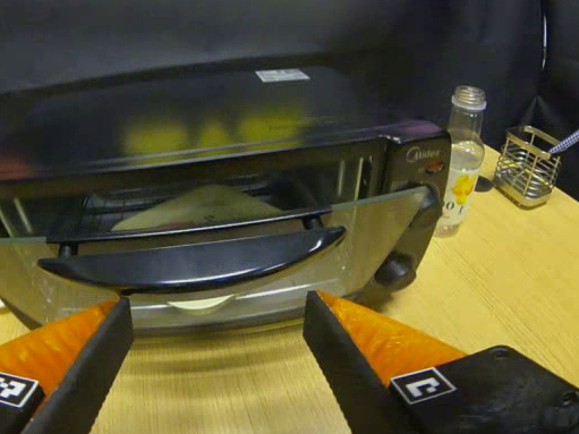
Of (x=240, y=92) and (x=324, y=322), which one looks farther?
(x=240, y=92)

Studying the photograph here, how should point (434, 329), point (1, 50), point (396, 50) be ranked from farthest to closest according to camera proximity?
point (396, 50) > point (1, 50) > point (434, 329)

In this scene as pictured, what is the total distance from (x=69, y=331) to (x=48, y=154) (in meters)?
0.13

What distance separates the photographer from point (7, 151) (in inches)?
7.29

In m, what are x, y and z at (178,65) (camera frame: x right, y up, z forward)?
(-0.162, 0.256, 0.476)

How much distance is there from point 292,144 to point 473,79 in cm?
69.0

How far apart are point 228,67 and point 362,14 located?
26.0cm

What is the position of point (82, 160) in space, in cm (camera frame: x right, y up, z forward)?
(-11.4, 3.2, 17.4)

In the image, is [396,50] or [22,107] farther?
[396,50]

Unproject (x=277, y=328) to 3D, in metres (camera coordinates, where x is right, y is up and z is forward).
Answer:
(-0.007, -0.110, 0.302)

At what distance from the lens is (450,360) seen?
9.2 cm

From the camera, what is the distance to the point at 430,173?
22.3 centimetres

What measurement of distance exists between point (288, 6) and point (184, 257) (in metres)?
0.51

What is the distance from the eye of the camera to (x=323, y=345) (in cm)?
13.4

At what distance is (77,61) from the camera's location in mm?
416

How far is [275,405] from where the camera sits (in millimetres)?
240

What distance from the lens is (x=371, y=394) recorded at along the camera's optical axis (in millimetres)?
90

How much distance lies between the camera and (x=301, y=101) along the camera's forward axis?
0.840 feet

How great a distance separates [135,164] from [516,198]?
481 millimetres

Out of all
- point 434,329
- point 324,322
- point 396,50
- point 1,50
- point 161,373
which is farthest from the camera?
point 396,50

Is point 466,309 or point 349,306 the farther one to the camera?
point 466,309

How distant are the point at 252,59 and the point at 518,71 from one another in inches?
26.89

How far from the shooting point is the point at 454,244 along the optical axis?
387 mm
